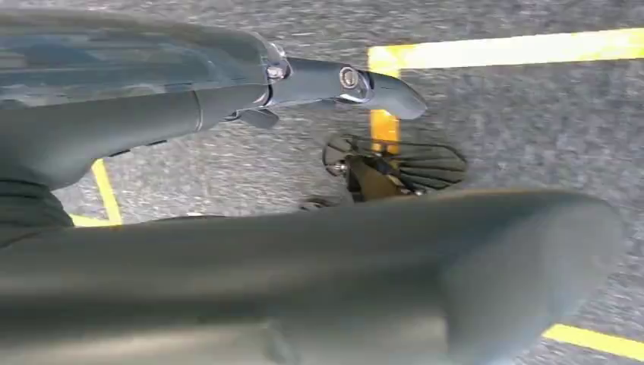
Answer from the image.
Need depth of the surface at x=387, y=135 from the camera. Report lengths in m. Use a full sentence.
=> The camera sees the surface at x=387, y=135 at a depth of 0.587 meters.
